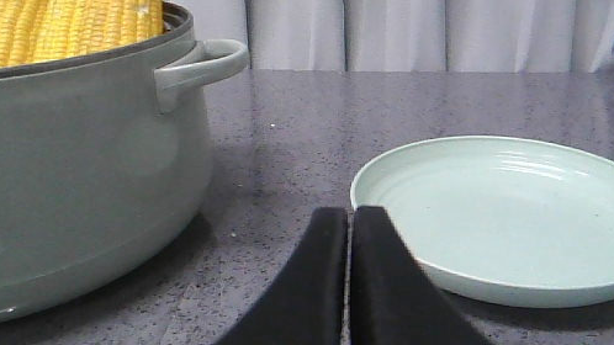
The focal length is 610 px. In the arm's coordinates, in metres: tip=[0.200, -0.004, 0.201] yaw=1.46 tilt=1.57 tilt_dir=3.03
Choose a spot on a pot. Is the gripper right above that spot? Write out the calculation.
Pot: at (84, 152)
Going straight down, the gripper lands: below the picture
Error right in the picture ≈ -0.125 m
Error up in the picture ≈ 0.162 m
Picture right, in the arm's axes = (cos(yaw), sin(yaw)) = (cos(1.46), sin(1.46)) = (0.111, 0.994)
Picture up, in the arm's axes = (-sin(yaw), cos(yaw)) = (-0.994, 0.111)
Move = error right · picture right + error up · picture up = -0.125 · (0.111, 0.994) + 0.162 · (-0.994, 0.111) = (-0.175, -0.106) m
New position = tip + move = (0.200, -0.004) + (-0.175, -0.106) = (0.025, -0.110) m
Length of the move = √((-0.175)² + (-0.106)²) = 0.205 m
Lined up (within 0.02 m)? 0.205 ≥ 0.02, so no
